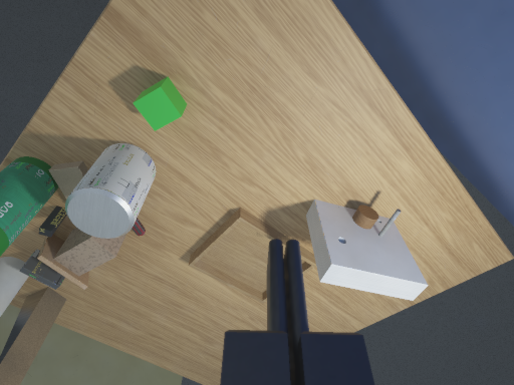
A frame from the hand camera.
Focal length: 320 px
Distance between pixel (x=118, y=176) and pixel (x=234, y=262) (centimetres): 26.3
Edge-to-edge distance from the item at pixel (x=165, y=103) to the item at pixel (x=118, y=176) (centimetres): 5.3
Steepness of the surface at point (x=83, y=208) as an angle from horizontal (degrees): 0
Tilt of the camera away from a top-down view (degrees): 36
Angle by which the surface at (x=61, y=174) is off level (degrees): 1
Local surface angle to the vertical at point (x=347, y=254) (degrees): 0
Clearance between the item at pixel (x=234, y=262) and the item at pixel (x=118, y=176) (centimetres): 12.7
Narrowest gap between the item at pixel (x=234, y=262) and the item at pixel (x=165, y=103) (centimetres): 17.2
